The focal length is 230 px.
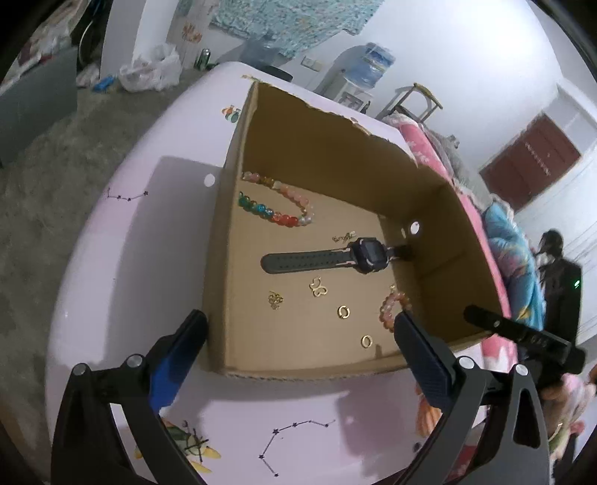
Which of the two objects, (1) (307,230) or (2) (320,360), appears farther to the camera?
(1) (307,230)

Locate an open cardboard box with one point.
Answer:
[239, 157]

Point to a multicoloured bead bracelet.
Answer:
[276, 202]

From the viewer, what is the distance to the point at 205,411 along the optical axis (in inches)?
5.07

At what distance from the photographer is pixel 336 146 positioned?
0.734ft

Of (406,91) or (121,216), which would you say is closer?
(121,216)

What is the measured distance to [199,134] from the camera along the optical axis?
0.247 metres

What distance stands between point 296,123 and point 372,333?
0.750 feet

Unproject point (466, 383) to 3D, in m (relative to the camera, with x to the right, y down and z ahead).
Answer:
(0.055, 0.043, 0.051)

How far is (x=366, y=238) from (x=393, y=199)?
0.281 feet

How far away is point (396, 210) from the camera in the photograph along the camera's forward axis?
325mm

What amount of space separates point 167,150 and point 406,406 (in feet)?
1.337

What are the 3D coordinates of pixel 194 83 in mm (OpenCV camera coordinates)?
(-194, -315, 312)

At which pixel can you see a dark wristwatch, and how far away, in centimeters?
(328, 257), 24.3 centimeters

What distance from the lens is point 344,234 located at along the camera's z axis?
27.5cm

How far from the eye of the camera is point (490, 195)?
2.540 feet

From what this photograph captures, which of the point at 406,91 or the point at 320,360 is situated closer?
the point at 320,360

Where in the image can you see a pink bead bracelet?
(390,308)

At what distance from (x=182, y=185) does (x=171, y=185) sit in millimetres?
11

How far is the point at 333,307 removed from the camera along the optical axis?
0.220 meters

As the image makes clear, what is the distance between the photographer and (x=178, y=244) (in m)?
0.179

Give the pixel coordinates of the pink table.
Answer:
[123,239]
